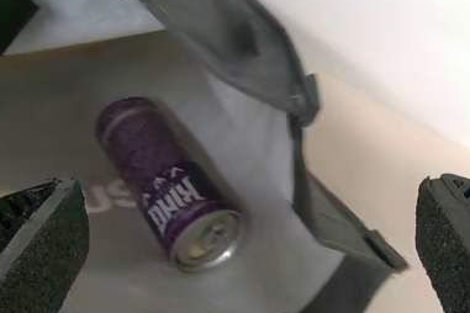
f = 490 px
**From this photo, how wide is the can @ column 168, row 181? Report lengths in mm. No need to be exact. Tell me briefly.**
Edge to edge, the can @ column 168, row 181 spans 51 mm.

